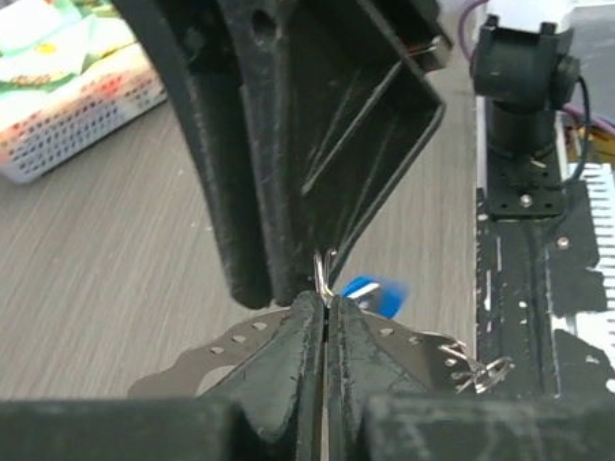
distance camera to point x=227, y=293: 56.1cm
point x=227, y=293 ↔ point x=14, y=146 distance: 31.9cm
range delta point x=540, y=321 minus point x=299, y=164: 31.6cm
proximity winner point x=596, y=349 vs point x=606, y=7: point x=596, y=349
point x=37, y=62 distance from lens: 74.7cm
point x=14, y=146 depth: 67.6cm
